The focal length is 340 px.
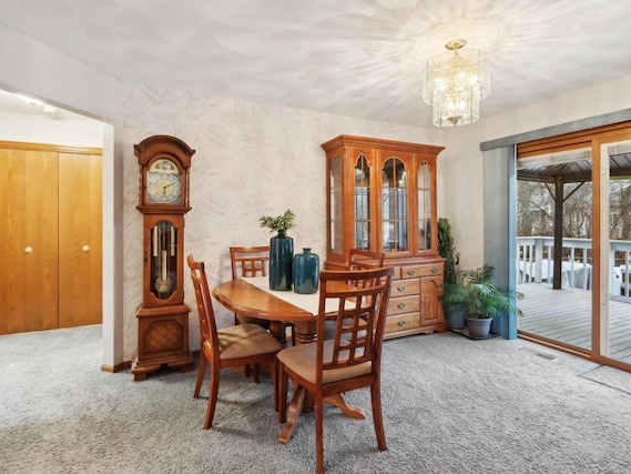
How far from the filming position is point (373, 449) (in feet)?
5.98

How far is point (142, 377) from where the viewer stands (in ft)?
8.53

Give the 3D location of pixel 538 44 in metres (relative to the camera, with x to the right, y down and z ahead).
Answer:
(1.50, -1.29, 2.30)

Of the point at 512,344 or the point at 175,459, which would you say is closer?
the point at 175,459

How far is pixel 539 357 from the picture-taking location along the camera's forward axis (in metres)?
3.16

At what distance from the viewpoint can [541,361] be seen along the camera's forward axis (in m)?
3.08

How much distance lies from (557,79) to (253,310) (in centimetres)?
311

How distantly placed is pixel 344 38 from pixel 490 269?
2.94 meters

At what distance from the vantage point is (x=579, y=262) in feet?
19.0

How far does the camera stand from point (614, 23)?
6.78 ft

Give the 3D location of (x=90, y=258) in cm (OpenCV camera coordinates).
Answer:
(-269, 25, 398)

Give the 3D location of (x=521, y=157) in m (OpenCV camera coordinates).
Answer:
(2.24, -0.87, 3.72)

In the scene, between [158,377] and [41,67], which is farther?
[158,377]

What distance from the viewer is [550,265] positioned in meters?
6.23

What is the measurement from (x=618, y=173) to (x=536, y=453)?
8.57 feet

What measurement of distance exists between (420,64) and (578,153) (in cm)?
196

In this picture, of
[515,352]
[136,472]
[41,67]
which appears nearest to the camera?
[136,472]

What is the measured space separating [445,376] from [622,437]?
105 cm

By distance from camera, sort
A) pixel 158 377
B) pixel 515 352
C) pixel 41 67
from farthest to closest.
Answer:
pixel 515 352
pixel 158 377
pixel 41 67

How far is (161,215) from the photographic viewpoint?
2.73 meters

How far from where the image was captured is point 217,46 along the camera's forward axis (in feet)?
7.54

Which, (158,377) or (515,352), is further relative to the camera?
(515,352)

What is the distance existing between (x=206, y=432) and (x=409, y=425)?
1204 mm
